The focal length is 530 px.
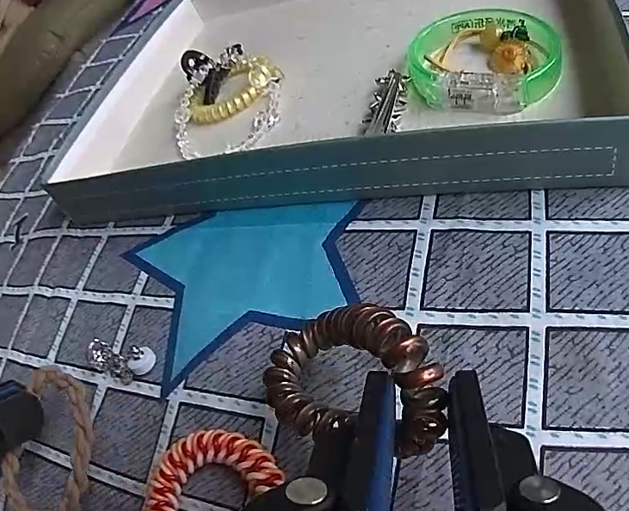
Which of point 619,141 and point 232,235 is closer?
point 619,141

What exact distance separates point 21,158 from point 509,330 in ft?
1.311

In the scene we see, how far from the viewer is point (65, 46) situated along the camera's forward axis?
2.993ft

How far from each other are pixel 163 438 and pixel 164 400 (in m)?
0.016

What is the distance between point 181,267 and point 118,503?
0.107 m

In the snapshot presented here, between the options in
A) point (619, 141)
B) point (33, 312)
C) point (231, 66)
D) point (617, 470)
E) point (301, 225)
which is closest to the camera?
point (617, 470)

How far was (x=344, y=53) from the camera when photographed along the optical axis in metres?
0.290

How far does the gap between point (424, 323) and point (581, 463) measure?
0.234 feet

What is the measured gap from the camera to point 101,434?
0.199 m

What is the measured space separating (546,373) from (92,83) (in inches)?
16.89

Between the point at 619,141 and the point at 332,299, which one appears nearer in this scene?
the point at 619,141

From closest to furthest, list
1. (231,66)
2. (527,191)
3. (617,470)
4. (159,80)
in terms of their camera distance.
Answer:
(617,470) < (527,191) < (231,66) < (159,80)

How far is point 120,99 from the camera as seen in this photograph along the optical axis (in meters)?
0.321

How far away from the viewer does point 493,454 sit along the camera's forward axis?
0.081 meters

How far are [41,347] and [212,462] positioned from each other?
0.131 meters

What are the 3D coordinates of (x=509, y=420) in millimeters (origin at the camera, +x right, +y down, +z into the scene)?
(58, 50, 147)

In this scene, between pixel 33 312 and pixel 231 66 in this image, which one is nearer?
pixel 33 312

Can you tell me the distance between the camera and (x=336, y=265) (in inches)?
8.10

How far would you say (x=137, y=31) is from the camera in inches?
18.16

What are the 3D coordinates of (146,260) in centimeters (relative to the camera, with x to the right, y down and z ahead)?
(-8.2, 0.2, 25.0)

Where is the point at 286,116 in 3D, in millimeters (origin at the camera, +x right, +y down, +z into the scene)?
(-16, -72, 271)

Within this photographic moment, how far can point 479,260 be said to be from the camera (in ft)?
0.596

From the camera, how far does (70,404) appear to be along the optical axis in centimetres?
21.5
